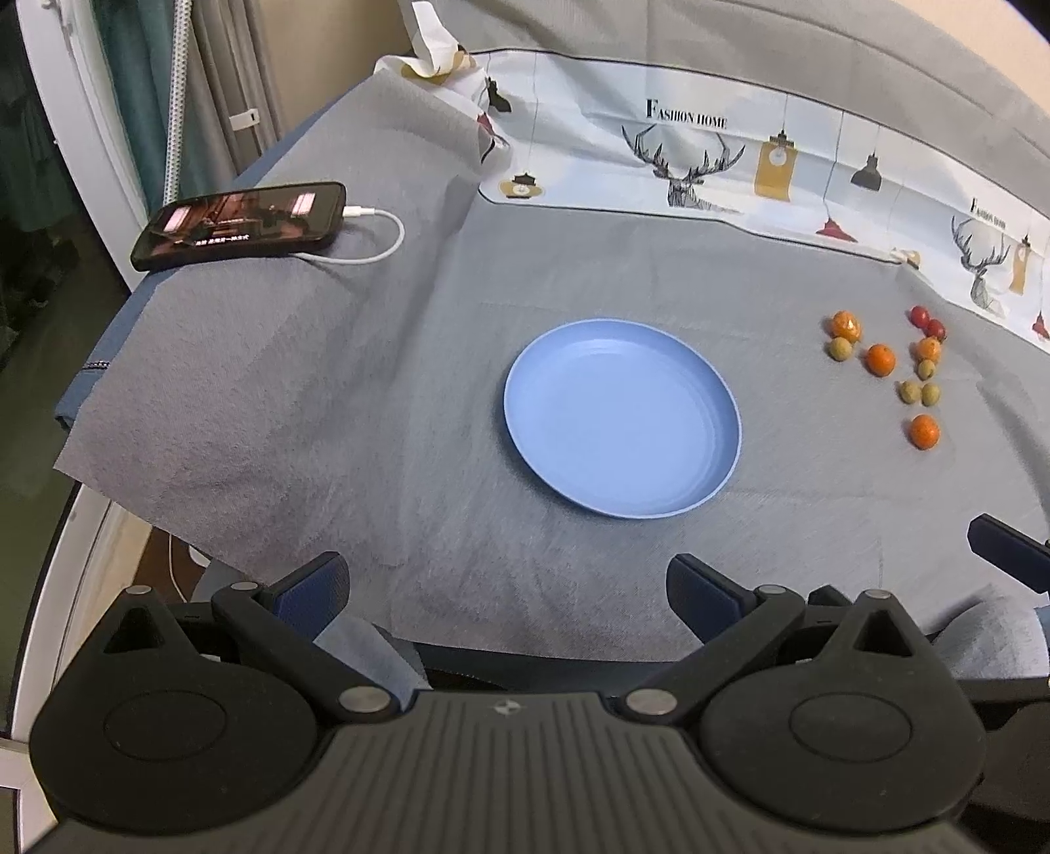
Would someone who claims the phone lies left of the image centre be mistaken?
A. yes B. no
B

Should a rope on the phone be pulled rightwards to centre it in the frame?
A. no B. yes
B

